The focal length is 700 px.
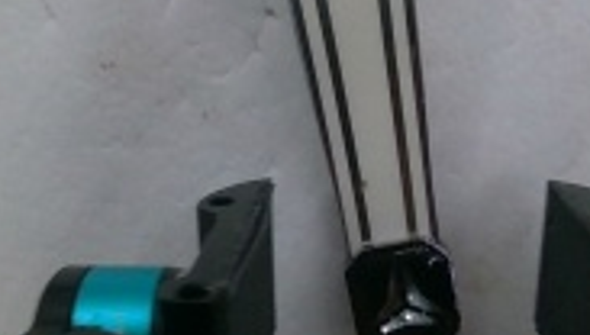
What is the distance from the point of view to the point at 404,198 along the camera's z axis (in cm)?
10.5

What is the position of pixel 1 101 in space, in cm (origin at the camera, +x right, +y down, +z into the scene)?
(-4.7, -1.0, 11.6)

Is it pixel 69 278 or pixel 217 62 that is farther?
pixel 217 62

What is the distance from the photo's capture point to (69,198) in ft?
0.38

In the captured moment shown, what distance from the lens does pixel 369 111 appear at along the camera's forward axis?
10.4 cm

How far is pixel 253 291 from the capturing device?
8.1 centimetres

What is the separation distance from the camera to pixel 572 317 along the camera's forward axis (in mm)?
83

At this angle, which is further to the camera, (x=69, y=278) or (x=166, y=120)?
(x=166, y=120)

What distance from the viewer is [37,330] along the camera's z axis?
0.07 meters

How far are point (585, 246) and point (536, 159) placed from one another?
0.102 feet

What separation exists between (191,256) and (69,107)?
31mm

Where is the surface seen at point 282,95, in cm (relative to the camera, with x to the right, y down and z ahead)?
(-0.2, -1.1, 11.1)

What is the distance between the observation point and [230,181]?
114 millimetres

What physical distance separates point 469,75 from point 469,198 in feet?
0.06

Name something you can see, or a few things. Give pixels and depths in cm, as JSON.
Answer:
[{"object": "key strap", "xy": [353, 59], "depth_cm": 10.3}]

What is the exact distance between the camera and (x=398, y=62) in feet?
0.34

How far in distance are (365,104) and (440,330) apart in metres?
0.04

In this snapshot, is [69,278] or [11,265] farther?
[11,265]
